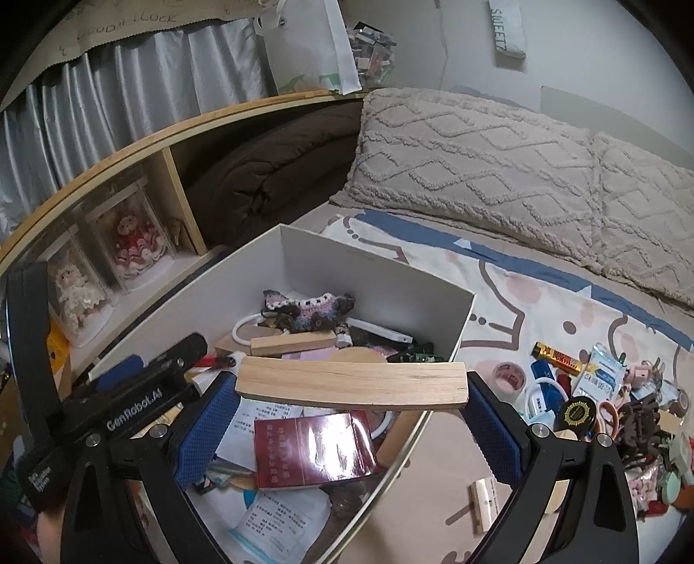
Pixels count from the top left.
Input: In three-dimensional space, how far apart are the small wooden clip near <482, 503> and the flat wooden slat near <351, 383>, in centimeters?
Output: 21.0 centimeters.
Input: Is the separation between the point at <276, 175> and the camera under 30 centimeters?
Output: No.
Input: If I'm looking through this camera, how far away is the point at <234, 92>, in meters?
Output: 0.615 meters.
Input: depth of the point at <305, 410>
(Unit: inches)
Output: 8.8 inches.
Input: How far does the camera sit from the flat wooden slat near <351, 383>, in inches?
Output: 4.0 inches.
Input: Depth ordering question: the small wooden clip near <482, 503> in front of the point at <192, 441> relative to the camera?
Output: No.
